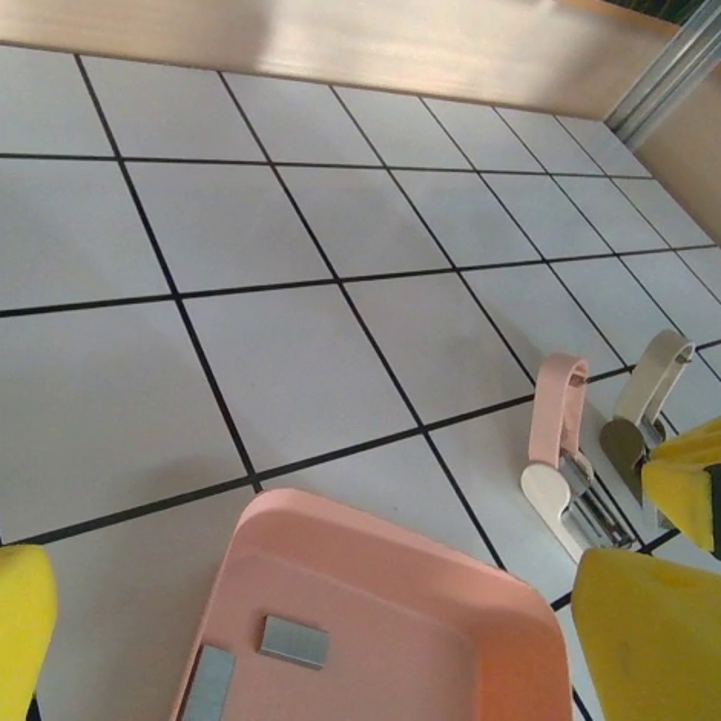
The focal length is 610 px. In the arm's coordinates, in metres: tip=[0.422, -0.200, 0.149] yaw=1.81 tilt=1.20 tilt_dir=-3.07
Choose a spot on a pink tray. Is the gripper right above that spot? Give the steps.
Pink tray: pixel (493, 599)
Spot straight below the gripper: below the image
Gap right in the image ≈ 0.120 m
Gap up in the image ≈ 0.046 m
Image right, in the arm's axes = (cos(yaw), sin(yaw)) = (cos(1.81), sin(1.81)) = (-0.237, 0.972)
Image up, in the arm's axes = (-sin(yaw), cos(yaw)) = (-0.972, -0.237)
Move = gap right · image right + gap up · image up = 0.120 · (-0.237, 0.972) + 0.046 · (-0.972, -0.237) = (-0.073, 0.106) m
Target = tip + move = (0.422, -0.200) + (-0.073, 0.106) = (0.349, -0.094) m
Length of the move = √((-0.073)² + 0.106²) = 0.129 m
Lined up (within 0.02 m)? 0.129 ≥ 0.02, so no
